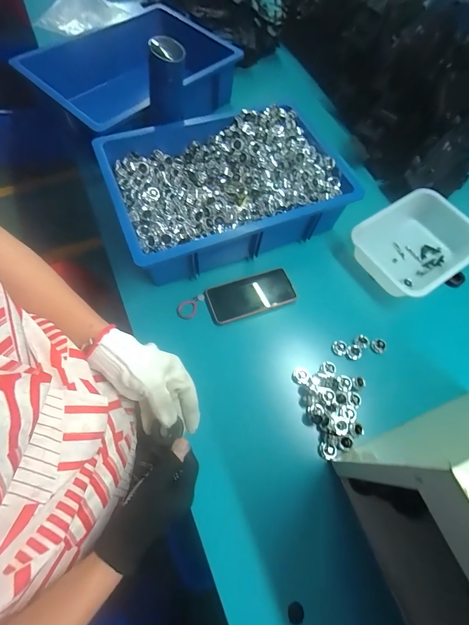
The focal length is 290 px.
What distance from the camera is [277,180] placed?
0.614m

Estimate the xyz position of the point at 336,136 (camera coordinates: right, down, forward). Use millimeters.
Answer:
(294, -508, 840)

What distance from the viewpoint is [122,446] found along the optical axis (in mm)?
344

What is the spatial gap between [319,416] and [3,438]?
423 millimetres

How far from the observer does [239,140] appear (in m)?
0.632

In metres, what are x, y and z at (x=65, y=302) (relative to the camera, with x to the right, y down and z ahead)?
(-0.197, -0.012, 0.340)

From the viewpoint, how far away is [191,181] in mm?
650

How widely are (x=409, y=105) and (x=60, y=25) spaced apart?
117.4cm

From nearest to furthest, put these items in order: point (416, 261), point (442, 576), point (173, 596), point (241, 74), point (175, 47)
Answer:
1. point (442, 576)
2. point (175, 47)
3. point (416, 261)
4. point (241, 74)
5. point (173, 596)

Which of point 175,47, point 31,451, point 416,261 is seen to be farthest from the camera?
point 416,261

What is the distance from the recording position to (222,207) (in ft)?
1.905

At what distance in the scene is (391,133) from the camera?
29.14 inches

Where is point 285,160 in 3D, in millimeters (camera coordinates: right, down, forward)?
(109, -327, 625)

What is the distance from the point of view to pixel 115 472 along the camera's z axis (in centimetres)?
32.8

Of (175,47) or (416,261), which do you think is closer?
(175,47)

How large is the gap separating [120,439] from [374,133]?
902mm

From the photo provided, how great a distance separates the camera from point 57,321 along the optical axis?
33.1 centimetres

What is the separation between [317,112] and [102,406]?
3.310 ft

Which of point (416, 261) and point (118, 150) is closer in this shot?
point (118, 150)

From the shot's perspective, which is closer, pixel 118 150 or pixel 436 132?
pixel 118 150

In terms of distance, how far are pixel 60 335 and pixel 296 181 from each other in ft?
1.693

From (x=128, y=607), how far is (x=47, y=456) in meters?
2.020

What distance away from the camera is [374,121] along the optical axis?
780mm
